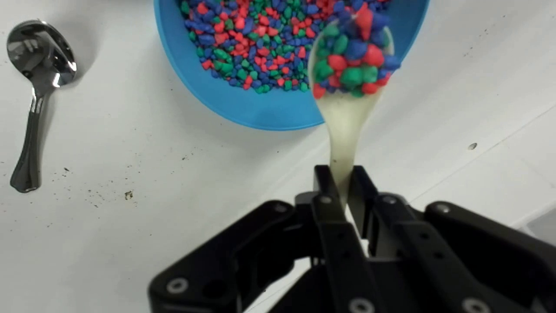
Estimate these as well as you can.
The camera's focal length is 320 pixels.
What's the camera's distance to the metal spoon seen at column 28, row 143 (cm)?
Approx. 27.9 cm.
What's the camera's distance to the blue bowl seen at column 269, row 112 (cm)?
Approx. 25.7 cm.
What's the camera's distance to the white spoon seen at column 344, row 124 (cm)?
Approx. 15.0 cm.
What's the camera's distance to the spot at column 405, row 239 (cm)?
Approx. 9.6 cm.
